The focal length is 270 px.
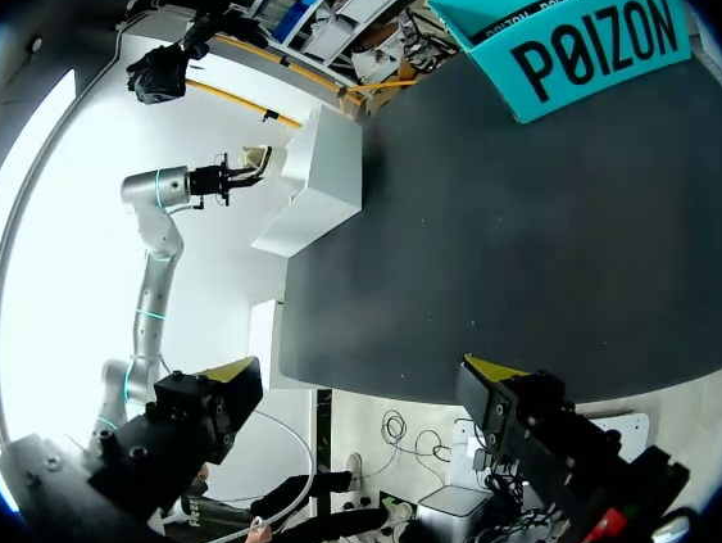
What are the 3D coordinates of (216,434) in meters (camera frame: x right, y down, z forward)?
(-0.050, 0.056, 0.071)

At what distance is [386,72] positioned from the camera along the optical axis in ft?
6.637

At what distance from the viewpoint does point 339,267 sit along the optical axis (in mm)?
619

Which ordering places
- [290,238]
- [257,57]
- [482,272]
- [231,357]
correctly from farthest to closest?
[257,57] > [231,357] > [290,238] > [482,272]

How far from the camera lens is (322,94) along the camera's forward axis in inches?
79.96

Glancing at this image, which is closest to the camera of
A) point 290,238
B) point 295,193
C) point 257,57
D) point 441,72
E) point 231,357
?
point 441,72

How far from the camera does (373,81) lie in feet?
7.072

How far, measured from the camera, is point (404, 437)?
121.1 cm

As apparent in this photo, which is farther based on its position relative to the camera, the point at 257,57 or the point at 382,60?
the point at 382,60

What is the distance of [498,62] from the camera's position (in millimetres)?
218

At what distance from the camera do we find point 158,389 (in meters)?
0.064

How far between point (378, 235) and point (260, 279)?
1337 mm

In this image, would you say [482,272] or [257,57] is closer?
[482,272]

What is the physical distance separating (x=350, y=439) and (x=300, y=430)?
1.272 feet

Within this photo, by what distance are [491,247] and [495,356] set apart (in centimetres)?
14.2

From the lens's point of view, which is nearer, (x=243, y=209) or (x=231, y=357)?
(x=231, y=357)

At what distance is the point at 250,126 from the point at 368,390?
203.9 cm

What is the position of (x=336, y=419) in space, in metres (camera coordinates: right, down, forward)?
(-0.170, 1.023, 1.675)

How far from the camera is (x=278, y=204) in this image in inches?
71.18

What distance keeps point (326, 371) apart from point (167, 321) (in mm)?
1263

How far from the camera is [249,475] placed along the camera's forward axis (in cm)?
132.3

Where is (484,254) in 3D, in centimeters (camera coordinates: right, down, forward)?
(16.6, -2.2, 33.9)

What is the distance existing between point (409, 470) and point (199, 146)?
7.797 ft
